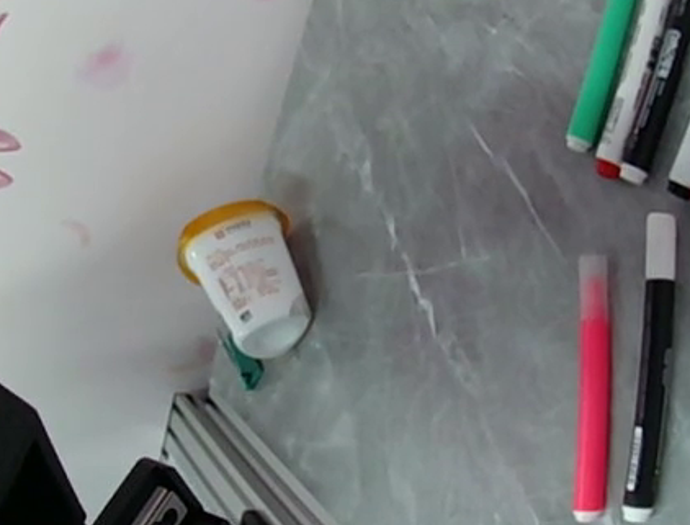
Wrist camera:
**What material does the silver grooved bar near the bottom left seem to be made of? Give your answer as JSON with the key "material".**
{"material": "metal"}

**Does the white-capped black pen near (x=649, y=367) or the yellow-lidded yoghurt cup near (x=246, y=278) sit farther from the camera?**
the yellow-lidded yoghurt cup

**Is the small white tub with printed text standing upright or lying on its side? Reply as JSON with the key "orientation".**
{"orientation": "lying on its side"}

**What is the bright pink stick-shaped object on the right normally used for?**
Drawing, colouring or writing

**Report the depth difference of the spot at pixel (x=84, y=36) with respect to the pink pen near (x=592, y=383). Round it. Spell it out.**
twenty-eight centimetres

